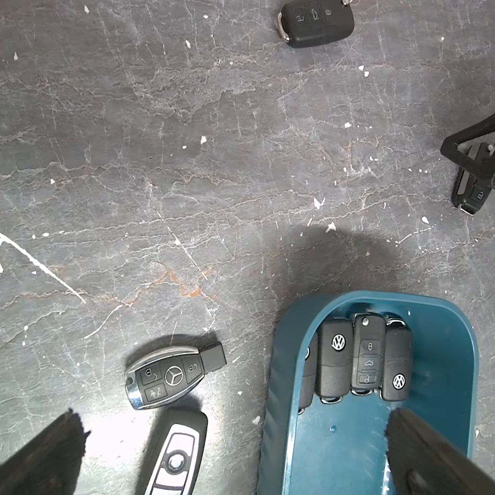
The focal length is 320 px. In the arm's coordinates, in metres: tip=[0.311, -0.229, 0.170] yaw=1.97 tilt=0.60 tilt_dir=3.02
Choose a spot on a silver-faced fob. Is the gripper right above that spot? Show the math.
Silver-faced fob: pixel (171, 465)
Going straight down, the gripper lands at: (169, 334)
Error right in the image ≈ 0.000 m
Error up in the image ≈ -0.085 m
Image right, in the arm's axes = (cos(yaw), sin(yaw)) = (cos(1.97), sin(1.97)) = (-0.389, 0.921)
Image up, in the arm's axes = (-sin(yaw), cos(yaw)) = (-0.921, -0.389)
Move = error right * image right + error up * image up = 0.000 * (-0.389, 0.921) + (-0.085) * (-0.921, -0.389) = (0.078, 0.033) m
Target = tip + move = (0.311, -0.229) + (0.078, 0.033) = (0.389, -0.196) m
Length of the move = sqrt(0.078^2 + 0.033^2) = 0.085 m
Lined up (within 0.02 m)? 0.085 >= 0.02, so no
